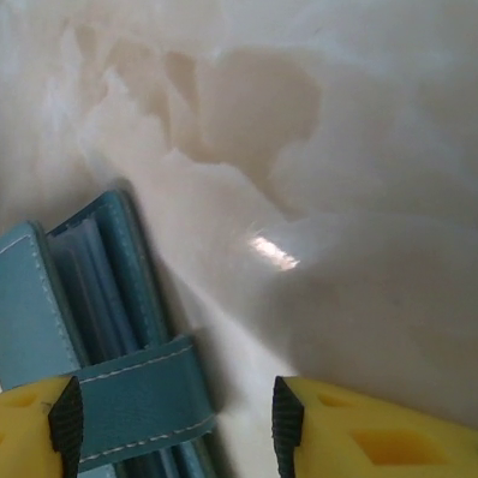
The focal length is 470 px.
[request] Which way is the card holder at pixel x=64, y=297 from the hand, and how far along each of the hand's axes?
A: right by 2.9 cm; up by 0.2 cm; forward by 3.3 cm
B: left by 2.9 cm; up by 0.2 cm; forward by 3.3 cm
[reply] B: left by 2.9 cm; up by 0.2 cm; forward by 3.3 cm
